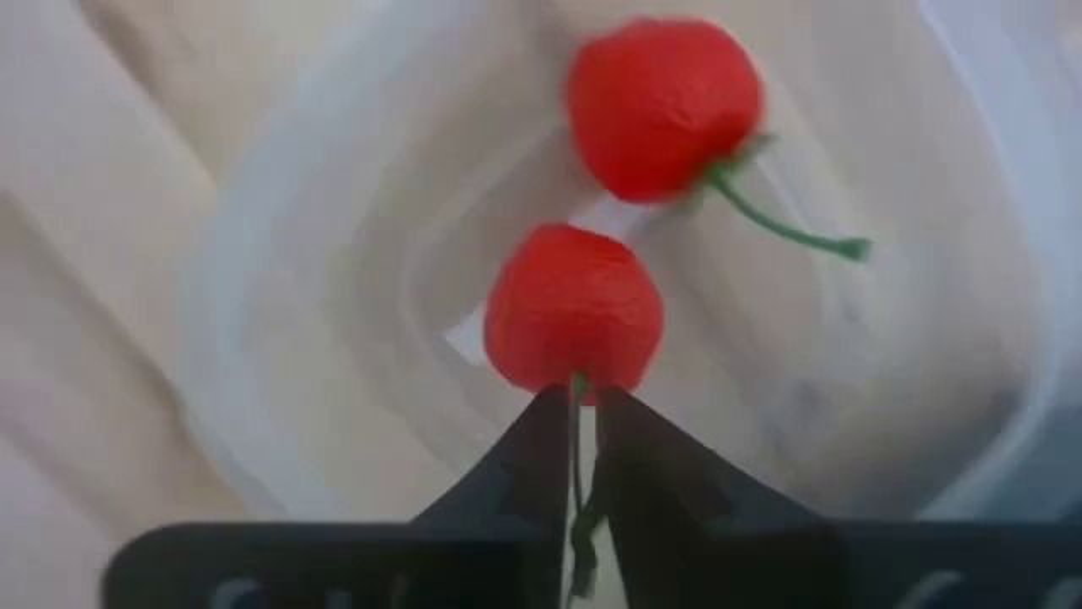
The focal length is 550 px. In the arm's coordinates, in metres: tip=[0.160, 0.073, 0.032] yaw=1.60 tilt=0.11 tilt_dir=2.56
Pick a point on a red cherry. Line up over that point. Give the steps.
Red cherry: pixel (572, 313)
Where the gripper would land: (565, 331)
Gap right in the picture ≈ -0.003 m
Gap up in the picture ≈ 0.019 m
Picture right, in the arm's axes = (cos(yaw), sin(yaw)) = (cos(1.60), sin(1.60)) = (-0.029, 1.000)
Picture up, in the arm's axes = (-sin(yaw), cos(yaw)) = (-1.000, -0.029)
Move = gap right * picture right + gap up * picture up = -0.003 * (-0.029, 1.000) + 0.019 * (-1.000, -0.029) = (-0.019, -0.004) m
New position = tip + move = (0.160, 0.073) + (-0.019, -0.004) = (0.141, 0.069) m
Length of the move = sqrt((-0.019)^2 + (-0.004)^2) = 0.019 m
Lined up already (within 0.02 m)? 0.019 < 0.02, so yes
